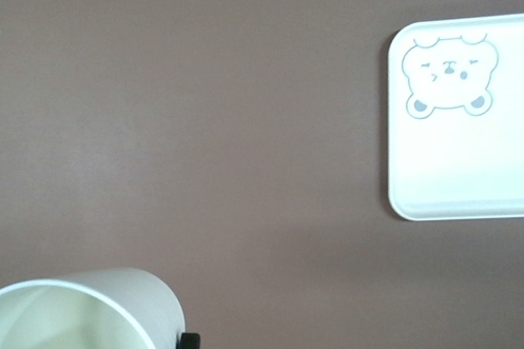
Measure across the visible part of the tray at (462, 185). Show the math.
Actual size ≈ 22.3 cm
Edge pixels: (461, 19), (461, 218)
Size in pixels = 218 - 19 = 199 px
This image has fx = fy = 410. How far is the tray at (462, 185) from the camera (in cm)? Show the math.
Distance = focal length · actual size / size in pixels = 410 · 22.3 / 199 = 45.9 cm
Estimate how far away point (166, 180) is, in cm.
50.9
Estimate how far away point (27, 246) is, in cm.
54.0
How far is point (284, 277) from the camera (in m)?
0.507
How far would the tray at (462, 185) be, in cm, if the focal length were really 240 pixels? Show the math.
Distance = focal length · actual size / size in pixels = 240 · 22.3 / 199 = 26.9 cm
